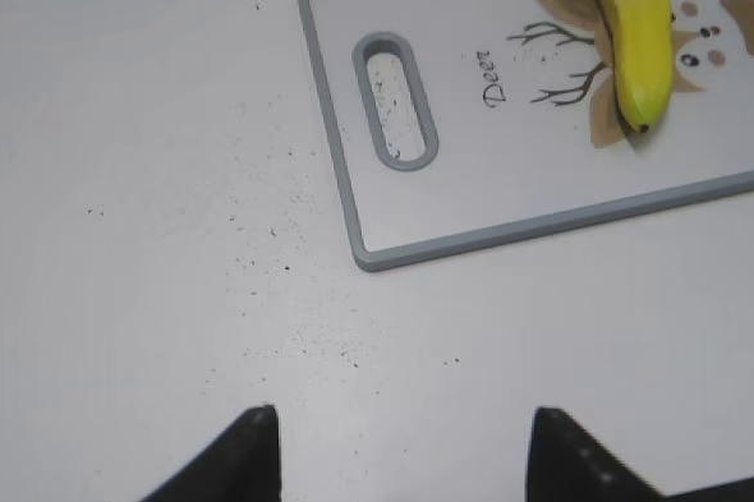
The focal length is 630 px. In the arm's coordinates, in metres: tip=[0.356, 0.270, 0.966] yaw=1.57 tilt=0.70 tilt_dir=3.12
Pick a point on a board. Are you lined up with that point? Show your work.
Board: at (530, 156)
Going straight down, the gripper lands at: (392, 493)
Offset right in the image ≈ 0.086 m
Offset up in the image ≈ 0.203 m
Image right, in the arm's axes = (cos(yaw), sin(yaw)) = (cos(1.57), sin(1.57)) = (0.001, 1.000)
Image up, in the arm's axes = (-sin(yaw), cos(yaw)) = (-1.000, 0.001)
Move = offset right × image right + offset up × image up = 0.086 × (0.001, 1.000) + 0.203 × (-1.000, 0.001) = (-0.203, 0.086) m
New position = tip + move = (0.356, 0.270) + (-0.203, 0.086) = (0.153, 0.356) m
Distance to move = √((-0.203)² + 0.086²) = 0.220 m
Lined up (within 0.02 m)? 0.220 ≥ 0.02, so no
